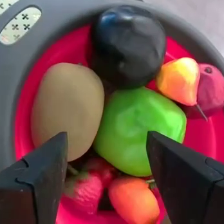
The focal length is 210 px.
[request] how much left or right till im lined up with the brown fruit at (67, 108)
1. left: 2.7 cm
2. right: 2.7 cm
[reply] 1
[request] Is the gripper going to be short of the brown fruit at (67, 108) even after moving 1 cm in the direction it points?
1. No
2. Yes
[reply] 2
